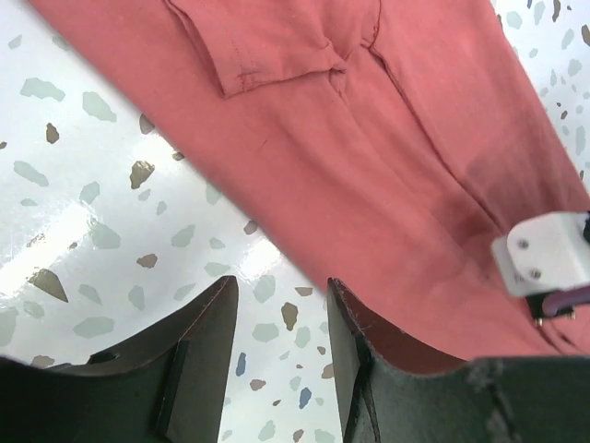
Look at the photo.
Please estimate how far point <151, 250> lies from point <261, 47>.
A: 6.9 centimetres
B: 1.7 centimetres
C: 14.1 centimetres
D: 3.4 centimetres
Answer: C: 14.1 centimetres
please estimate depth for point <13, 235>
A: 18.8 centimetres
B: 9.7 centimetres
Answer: A: 18.8 centimetres
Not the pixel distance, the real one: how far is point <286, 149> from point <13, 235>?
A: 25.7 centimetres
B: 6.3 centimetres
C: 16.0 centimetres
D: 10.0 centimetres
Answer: C: 16.0 centimetres
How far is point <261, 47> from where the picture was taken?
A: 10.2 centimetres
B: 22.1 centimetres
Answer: B: 22.1 centimetres
